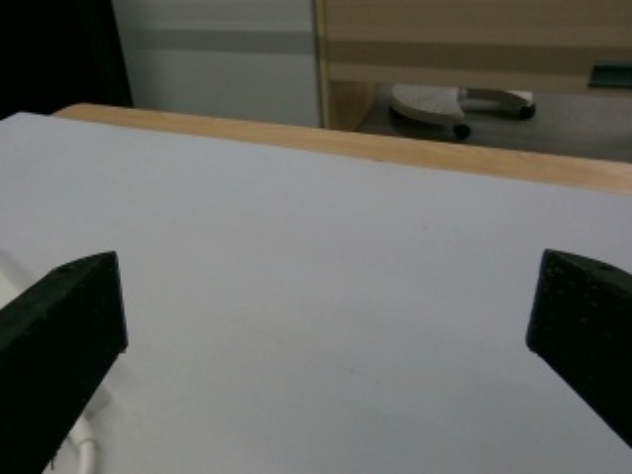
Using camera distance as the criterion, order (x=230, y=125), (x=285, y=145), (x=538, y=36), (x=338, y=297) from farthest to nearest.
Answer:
(x=538, y=36), (x=230, y=125), (x=285, y=145), (x=338, y=297)

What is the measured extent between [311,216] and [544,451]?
0.734ft

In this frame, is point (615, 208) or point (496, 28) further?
point (496, 28)

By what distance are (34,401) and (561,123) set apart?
77.77 inches

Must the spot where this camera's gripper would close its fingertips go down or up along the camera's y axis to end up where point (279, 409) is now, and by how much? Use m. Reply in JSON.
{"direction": "down", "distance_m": 0.084}

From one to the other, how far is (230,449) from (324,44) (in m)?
1.353

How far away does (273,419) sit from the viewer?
0.218m

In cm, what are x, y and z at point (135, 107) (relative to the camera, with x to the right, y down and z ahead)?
(-70.1, -50.1, 161.5)

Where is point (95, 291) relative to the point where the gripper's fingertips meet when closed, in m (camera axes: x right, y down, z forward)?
(-0.044, 0.004, -0.033)

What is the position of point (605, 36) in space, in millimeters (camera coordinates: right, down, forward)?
(733, -510, 1135)

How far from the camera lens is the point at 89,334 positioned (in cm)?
7.7

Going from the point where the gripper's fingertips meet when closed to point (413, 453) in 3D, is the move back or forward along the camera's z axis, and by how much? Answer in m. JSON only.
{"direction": "forward", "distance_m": 0.089}

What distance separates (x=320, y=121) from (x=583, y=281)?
58.41 inches

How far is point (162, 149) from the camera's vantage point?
0.485m

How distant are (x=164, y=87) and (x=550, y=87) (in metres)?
1.259

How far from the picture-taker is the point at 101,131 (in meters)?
0.541

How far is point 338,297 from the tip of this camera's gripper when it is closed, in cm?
17.5

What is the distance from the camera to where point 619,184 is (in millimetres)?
402

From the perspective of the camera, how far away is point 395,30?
1281mm

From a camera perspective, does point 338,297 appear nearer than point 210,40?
Yes

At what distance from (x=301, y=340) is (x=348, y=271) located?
67mm

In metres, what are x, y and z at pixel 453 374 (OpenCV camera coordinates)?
(0.073, 0.074, 0.235)

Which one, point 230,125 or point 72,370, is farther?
point 230,125

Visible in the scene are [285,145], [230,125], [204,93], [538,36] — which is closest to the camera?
[285,145]

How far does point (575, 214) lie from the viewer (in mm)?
339

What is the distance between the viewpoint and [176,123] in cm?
58.6

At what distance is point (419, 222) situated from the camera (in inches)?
13.53
